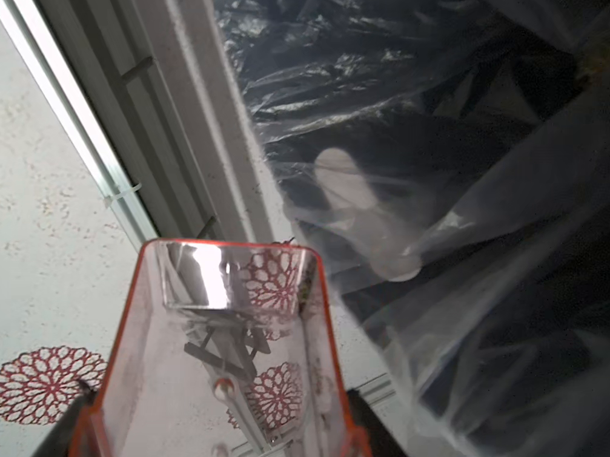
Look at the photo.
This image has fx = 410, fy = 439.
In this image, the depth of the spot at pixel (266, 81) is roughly 226mm.
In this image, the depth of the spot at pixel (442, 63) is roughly 224mm.
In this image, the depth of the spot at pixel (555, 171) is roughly 160mm.
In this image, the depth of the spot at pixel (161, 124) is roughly 279mm.
